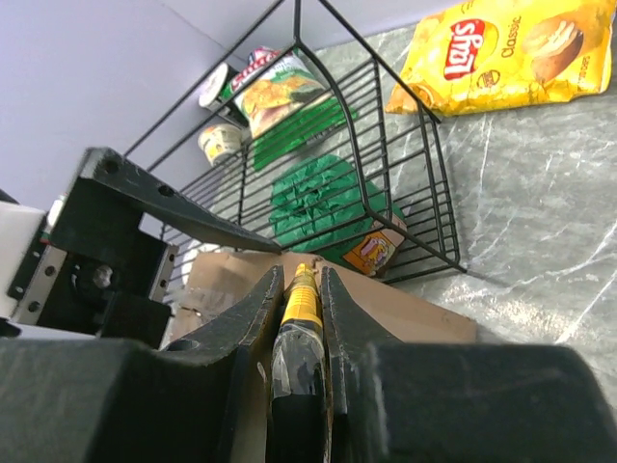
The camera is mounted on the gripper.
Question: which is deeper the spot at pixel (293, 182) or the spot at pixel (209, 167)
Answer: The spot at pixel (209, 167).

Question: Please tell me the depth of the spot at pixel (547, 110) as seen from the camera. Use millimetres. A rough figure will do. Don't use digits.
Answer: Three hundred eighty-four millimetres.

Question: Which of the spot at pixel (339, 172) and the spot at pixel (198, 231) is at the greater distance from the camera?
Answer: The spot at pixel (339, 172).

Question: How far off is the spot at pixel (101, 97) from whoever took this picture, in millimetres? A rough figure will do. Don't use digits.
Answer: Six hundred ninety-nine millimetres.

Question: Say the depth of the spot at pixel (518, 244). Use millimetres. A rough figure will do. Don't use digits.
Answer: Three hundred sixty-one millimetres.

